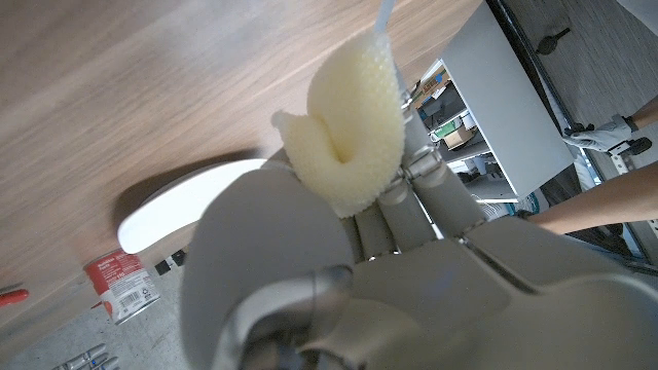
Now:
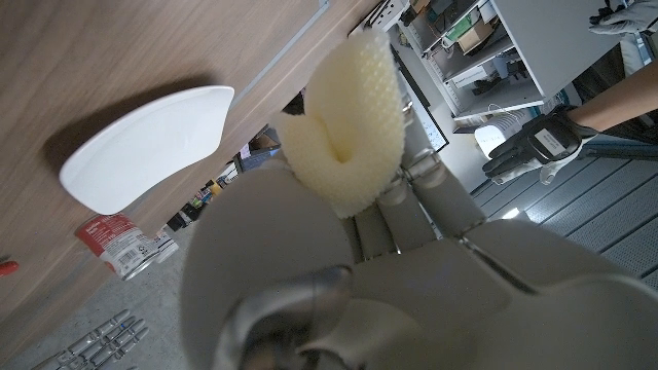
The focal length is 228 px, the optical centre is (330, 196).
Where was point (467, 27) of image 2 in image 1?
[451, 129]
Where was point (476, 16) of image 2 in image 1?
[459, 123]
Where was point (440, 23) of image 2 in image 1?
[429, 122]
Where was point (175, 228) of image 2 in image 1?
[162, 271]
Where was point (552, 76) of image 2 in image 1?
[524, 177]
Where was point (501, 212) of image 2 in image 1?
hidden
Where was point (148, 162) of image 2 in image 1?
[183, 210]
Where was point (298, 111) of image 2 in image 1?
hidden
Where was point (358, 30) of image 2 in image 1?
hidden
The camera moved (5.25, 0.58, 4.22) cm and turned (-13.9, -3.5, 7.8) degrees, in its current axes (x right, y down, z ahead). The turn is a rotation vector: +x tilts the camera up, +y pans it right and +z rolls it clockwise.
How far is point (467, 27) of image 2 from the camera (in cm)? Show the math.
Same point in image 1: (451, 129)
Lens distortion: small, but non-square pixels can throw off triangulation
Estimated depth ≈ 150.1 cm
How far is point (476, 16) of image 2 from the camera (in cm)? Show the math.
Same point in image 1: (459, 123)
Lens distortion: small, but non-square pixels can throw off triangulation
Estimated depth ≈ 145.9 cm
